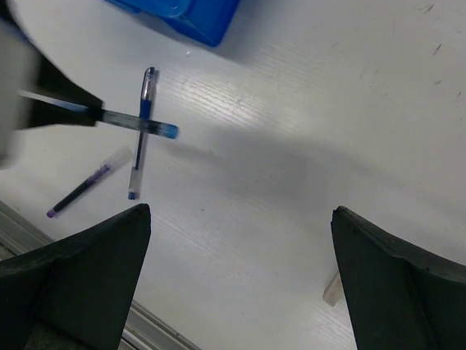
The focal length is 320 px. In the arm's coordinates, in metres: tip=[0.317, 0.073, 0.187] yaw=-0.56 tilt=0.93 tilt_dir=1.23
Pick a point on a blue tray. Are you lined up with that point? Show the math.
Blue tray: at (197, 5)
Where the gripper would land if it went straight down: (298, 195)
Error right in the image ≈ -0.075 m
Error up in the image ≈ 0.162 m
Image right, in the arm's axes = (cos(yaw), sin(yaw)) = (cos(-0.56), sin(-0.56)) = (0.847, -0.531)
Image up, in the arm's axes = (-sin(yaw), cos(yaw)) = (0.531, 0.847)
Move = error right × image right + error up × image up = -0.075 × (0.847, -0.531) + 0.162 × (0.531, 0.847) = (0.022, 0.177) m
Goal = tip + move = (0.317, 0.073) + (0.022, 0.177) = (0.339, 0.250) m
Length of the move = √(0.022² + 0.177²) = 0.178 m
Lined up (within 0.02 m)? 0.178 ≥ 0.02, so no
